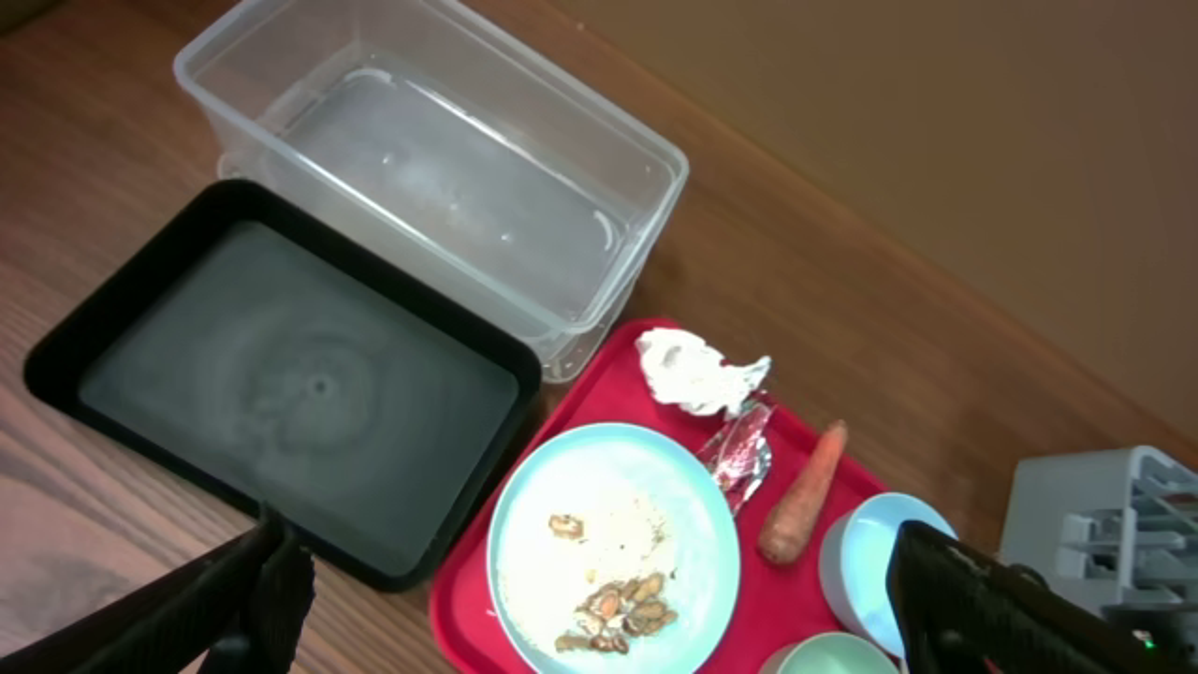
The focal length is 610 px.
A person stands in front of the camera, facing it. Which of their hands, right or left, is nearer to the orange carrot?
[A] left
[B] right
A
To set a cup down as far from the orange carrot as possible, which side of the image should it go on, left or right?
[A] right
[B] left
B
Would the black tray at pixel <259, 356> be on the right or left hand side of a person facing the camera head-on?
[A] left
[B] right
B
